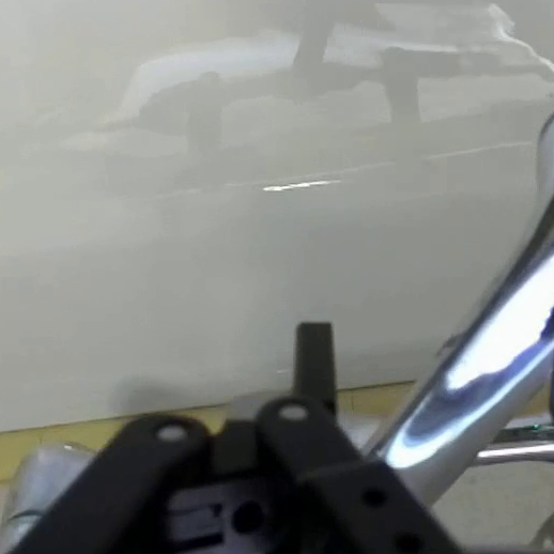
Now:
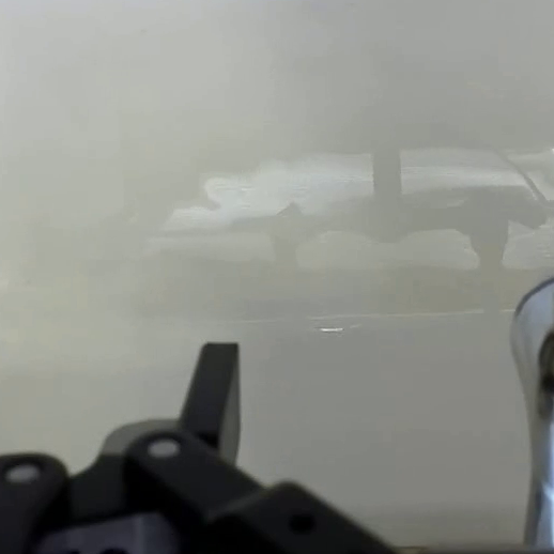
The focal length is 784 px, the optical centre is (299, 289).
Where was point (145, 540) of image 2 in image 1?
on the gripper
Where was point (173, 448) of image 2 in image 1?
on the gripper
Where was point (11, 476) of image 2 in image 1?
on the gripper
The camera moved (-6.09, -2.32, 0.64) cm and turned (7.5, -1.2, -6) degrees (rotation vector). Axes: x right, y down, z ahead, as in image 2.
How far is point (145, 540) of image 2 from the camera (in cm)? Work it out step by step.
In image 1: it moves with the camera, so can't triangulate
Depth ≈ 11.4 cm
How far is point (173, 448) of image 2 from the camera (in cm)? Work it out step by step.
In image 1: it moves with the camera, so can't triangulate
Depth ≈ 11.5 cm
